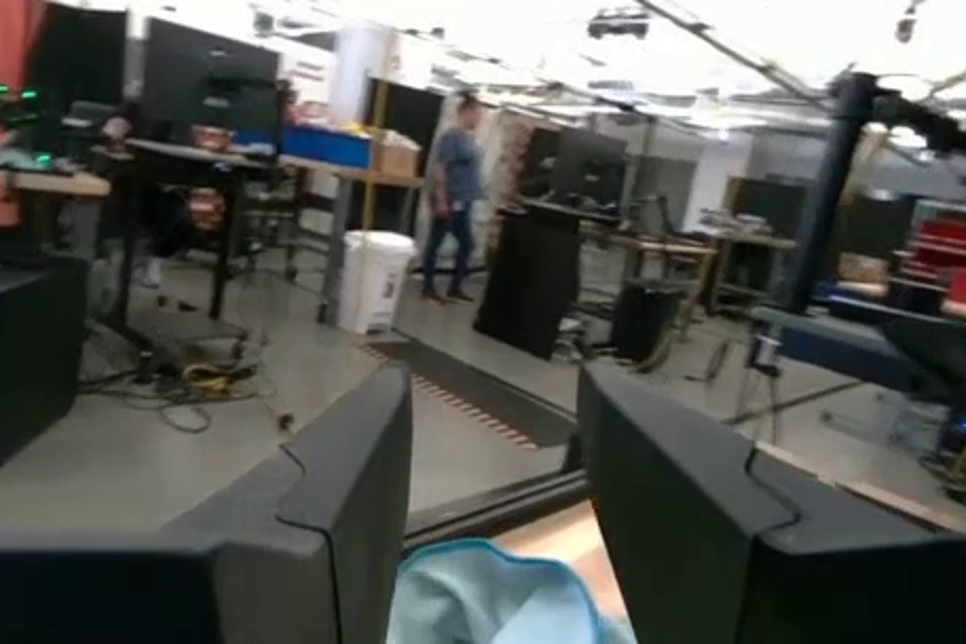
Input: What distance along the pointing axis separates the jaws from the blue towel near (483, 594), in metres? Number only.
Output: 0.225
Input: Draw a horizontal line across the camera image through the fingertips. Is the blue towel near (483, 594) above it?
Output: no
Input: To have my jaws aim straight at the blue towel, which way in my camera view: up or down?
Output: down
